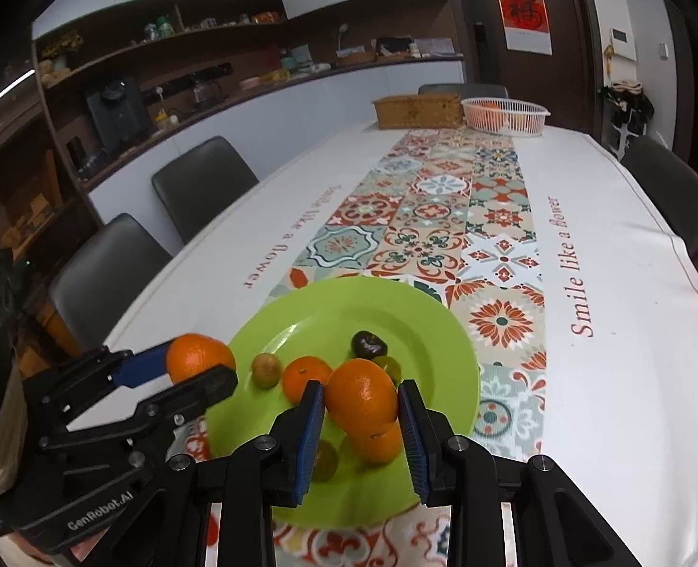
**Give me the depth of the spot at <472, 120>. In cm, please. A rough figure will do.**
69 cm

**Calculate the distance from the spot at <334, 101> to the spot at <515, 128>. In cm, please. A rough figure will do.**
140 cm

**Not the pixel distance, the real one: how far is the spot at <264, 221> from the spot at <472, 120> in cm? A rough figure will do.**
65 cm

